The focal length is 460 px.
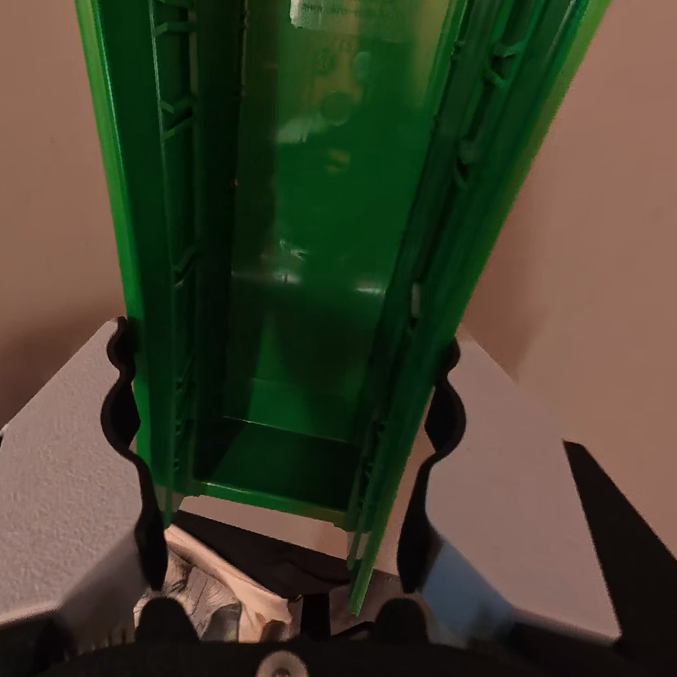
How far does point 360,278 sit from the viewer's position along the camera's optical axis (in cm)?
19.6

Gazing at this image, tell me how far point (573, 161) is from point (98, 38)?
0.642 ft

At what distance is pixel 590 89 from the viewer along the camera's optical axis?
0.205 m

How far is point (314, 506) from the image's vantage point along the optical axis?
0.216 metres

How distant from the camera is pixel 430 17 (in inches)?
6.03

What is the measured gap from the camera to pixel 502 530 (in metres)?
0.073

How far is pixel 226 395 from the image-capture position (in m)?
0.228

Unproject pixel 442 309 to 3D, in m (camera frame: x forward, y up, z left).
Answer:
(0.124, 0.007, -0.025)

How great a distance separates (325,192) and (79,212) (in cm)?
15.6

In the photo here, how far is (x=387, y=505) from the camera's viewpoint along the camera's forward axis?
16.6cm

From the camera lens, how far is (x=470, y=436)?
90 mm

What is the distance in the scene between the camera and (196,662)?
0.048m

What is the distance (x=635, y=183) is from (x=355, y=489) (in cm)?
18.0

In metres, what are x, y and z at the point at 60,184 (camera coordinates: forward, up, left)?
(0.239, 0.084, 0.153)

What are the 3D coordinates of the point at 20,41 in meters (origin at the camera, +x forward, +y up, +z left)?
(0.204, 0.138, 0.149)
